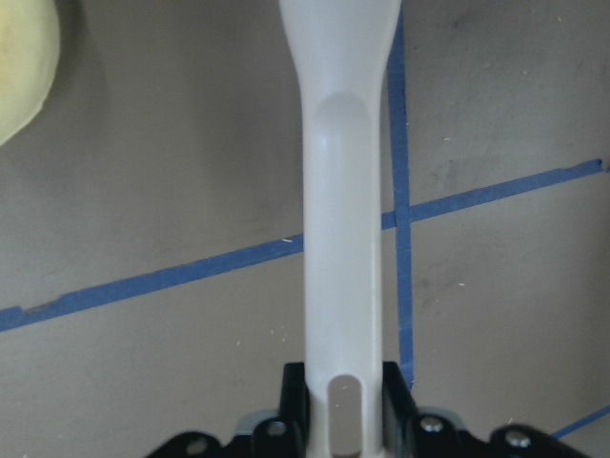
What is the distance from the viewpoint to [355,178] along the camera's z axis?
135 mm

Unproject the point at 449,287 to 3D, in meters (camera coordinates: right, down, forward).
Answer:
(0.089, 0.036, 0.276)

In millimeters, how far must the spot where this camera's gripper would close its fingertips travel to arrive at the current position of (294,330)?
86

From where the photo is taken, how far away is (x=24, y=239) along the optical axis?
0.181m

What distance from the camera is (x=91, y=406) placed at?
0.216 metres

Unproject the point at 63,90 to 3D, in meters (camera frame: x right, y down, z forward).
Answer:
(-0.093, -0.054, 0.169)

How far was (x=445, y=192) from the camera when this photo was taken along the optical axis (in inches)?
9.88

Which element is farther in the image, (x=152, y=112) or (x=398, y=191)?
(x=398, y=191)

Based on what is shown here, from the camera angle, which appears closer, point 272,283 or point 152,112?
point 152,112

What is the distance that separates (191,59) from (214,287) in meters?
0.105

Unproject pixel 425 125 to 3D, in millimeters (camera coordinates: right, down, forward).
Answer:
(62, -55, 232)

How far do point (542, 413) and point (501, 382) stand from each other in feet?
0.231

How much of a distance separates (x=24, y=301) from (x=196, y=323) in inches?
2.97

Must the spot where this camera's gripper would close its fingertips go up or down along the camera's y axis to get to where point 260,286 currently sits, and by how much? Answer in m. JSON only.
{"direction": "up", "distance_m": 0.029}

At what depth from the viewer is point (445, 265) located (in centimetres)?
26.9

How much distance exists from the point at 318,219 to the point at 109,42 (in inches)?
4.31

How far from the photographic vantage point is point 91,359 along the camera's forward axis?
0.681 feet

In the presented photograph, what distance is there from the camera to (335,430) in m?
0.281

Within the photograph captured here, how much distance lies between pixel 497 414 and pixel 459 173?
204 mm

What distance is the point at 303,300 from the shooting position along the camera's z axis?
24.0 cm

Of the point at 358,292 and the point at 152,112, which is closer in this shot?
the point at 358,292

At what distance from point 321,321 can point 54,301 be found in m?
0.127

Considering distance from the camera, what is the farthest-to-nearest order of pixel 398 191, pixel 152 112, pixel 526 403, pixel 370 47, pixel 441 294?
pixel 526 403 > pixel 441 294 > pixel 398 191 > pixel 152 112 > pixel 370 47

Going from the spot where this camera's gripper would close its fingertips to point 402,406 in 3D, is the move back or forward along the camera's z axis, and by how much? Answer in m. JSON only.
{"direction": "back", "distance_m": 0.034}

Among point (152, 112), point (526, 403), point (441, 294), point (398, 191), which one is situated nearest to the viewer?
point (152, 112)

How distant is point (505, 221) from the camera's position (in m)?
0.275

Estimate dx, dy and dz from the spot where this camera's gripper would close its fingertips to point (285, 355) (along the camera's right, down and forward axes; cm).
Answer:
(-2.4, 1.2, 8.7)
